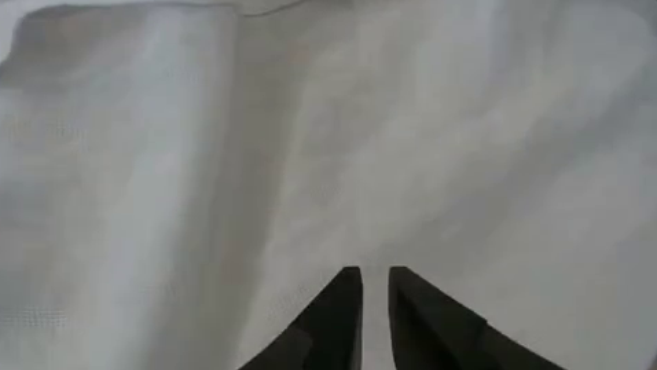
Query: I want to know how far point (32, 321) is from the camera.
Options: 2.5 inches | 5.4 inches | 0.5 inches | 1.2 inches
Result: 5.4 inches
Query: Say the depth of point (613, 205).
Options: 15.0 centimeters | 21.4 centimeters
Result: 21.4 centimeters
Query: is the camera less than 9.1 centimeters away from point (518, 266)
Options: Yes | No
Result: No
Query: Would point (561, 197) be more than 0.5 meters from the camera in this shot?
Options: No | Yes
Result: No
